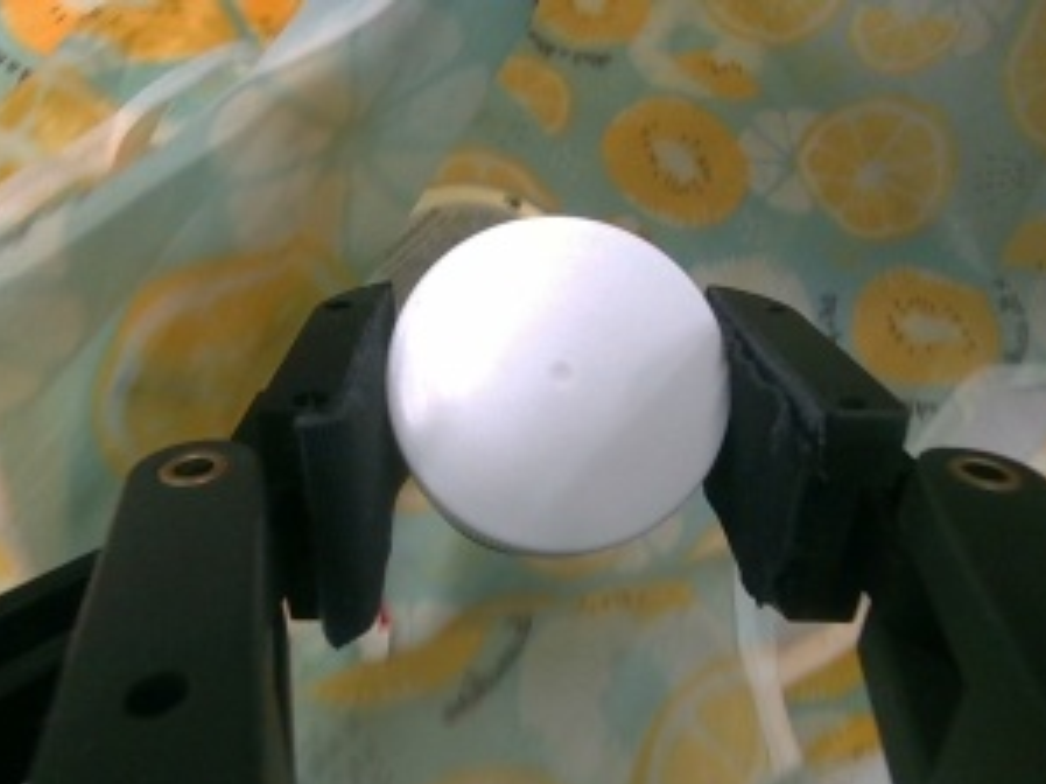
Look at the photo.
How much is the width of the small bottle, in millimetres? Answer: About 37 millimetres.
